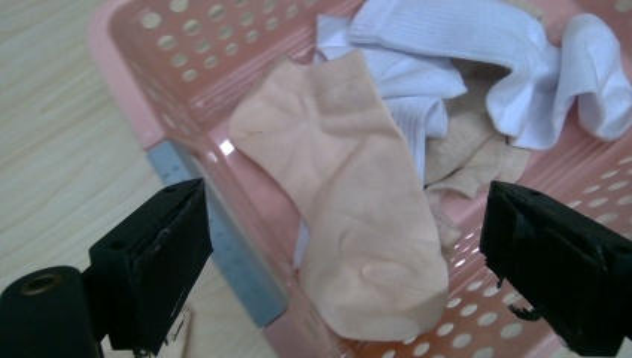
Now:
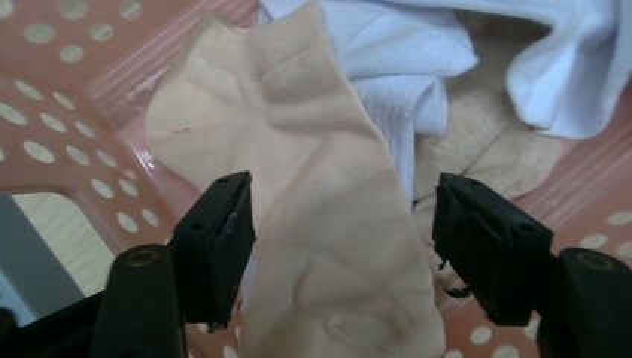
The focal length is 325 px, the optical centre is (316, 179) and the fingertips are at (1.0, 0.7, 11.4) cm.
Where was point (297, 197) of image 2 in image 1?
[341, 179]
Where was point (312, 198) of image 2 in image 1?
[353, 179]
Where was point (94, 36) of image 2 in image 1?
[206, 64]
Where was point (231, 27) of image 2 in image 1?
[296, 64]
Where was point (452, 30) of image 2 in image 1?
[449, 70]
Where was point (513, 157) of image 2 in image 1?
[494, 159]
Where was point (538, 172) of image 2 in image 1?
[514, 172]
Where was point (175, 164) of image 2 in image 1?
[251, 155]
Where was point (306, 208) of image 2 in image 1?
[348, 186]
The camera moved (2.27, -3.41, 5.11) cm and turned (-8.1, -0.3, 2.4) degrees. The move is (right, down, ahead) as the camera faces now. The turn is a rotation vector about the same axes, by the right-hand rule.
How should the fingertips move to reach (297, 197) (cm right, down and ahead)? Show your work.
Same point in image 1: (341, 179)
Lens distortion: small
With the camera's turn undone = (341, 179) rotated by (8.1, 0.3, -2.4) degrees = (342, 132)
Disparity in y = 132 − 197 = -65 px
Pixels from centre = 132 − 179 = -47 px
Depth = (focal length × move down − pixels from centre × move ahead) ÷ disparity = (325 × (-3.41) − (-47) × 5.11) ÷ (-65) = (-1108.25 − (-240.17)) ÷ (-65) = -868.08 ÷ (-65) = 13.4 cm
Right of the camera = (x − centre x) × depth ÷ focal length = (297 − 316) × 13.4 ÷ 325 = -0.8 cm
Down from the camera = (y − centre y) × depth ÷ focal length = (197 − 179) × 13.4 ÷ 325 = 0.7 cm
Offset = (right, down, depth) − fingertips = (-0.8, 0.7, 13.4) − (1.0, 0.7, 11.4) = (-1.8, 0.0, 2.0) cm
Is that point where the fingertips would close? no
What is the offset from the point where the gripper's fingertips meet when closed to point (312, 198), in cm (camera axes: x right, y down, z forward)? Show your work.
Same point in image 1: (353, 179)
Lens distortion: small
With the camera's turn undone = (353, 179) rotated by (8.1, 0.3, -2.4) degrees = (354, 131)
Disparity in y = 131 − 198 = -67 px
Pixels from centre = 131 − 179 = -48 px
Depth = (focal length × move down − pixels from centre × move ahead) ÷ disparity = (325 × (-3.41) − (-48) × 5.11) ÷ (-67) = (-1108.25 − (-245.28)) ÷ (-67) = -862.97 ÷ (-67) = 12.9 cm
Right of the camera = (x − centre x) × depth ÷ focal length = (312 − 316) × 12.9 ÷ 325 = -0.2 cm
Down from the camera = (y − centre y) × depth ÷ focal length = (198 − 179) × 12.9 ÷ 325 = 0.8 cm
Offset = (right, down, depth) − fingertips = (-0.2, 0.8, 12.9) − (1.0, 0.7, 11.4) = (-1.2, 0.1, 1.5) cm
Is that point where the fingertips would close? maybe
